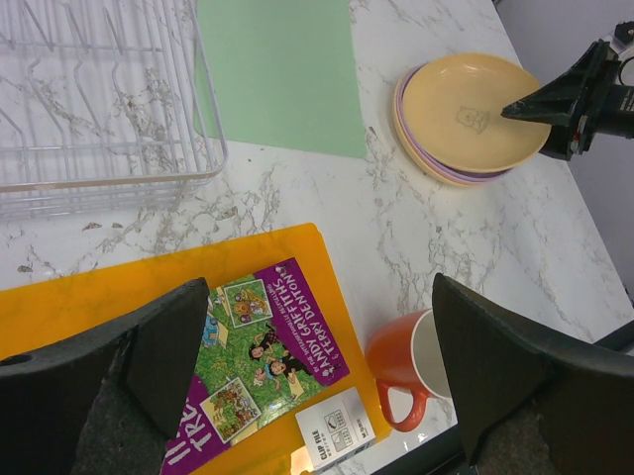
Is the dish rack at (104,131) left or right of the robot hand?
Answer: left
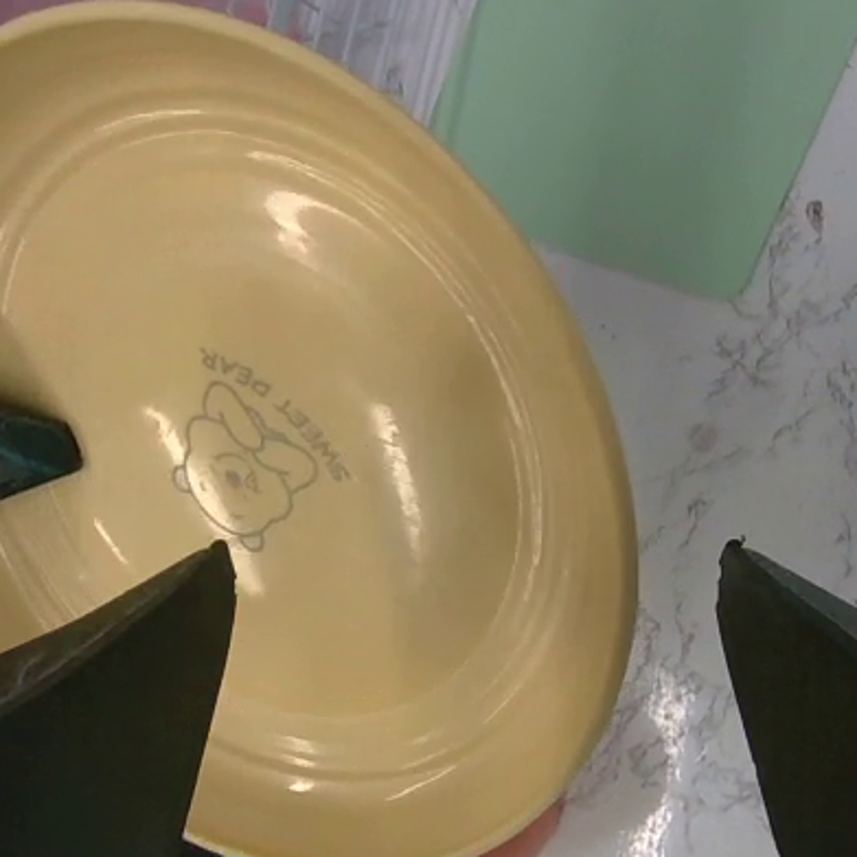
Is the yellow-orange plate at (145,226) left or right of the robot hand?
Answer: left
